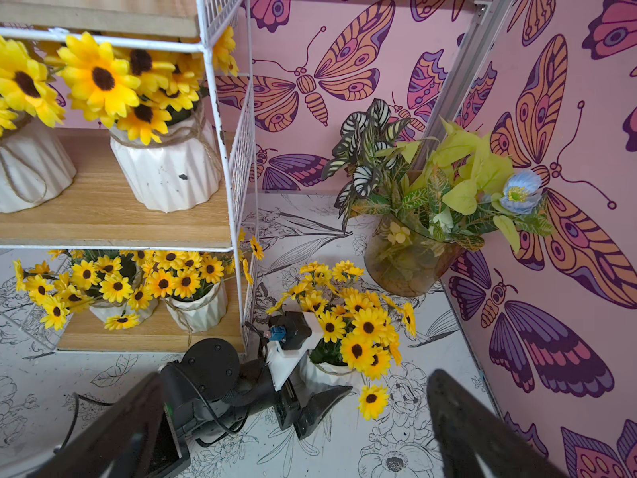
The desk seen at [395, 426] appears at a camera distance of 15.7 in.
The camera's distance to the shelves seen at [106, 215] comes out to 9.6 in.
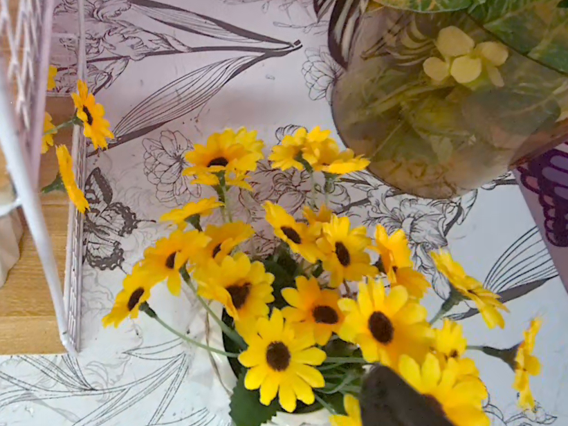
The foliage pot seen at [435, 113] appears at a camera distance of 14.6 in.
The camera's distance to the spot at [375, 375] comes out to 4.2 in.
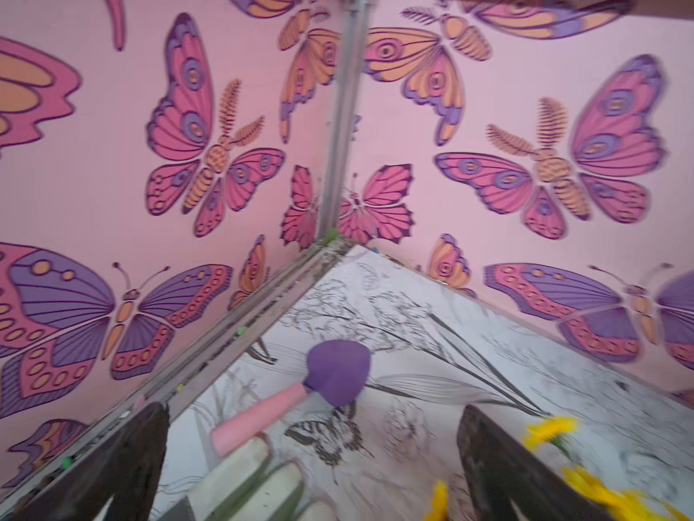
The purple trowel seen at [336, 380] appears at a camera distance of 13.9 in.
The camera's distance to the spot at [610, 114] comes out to 15.2 in.
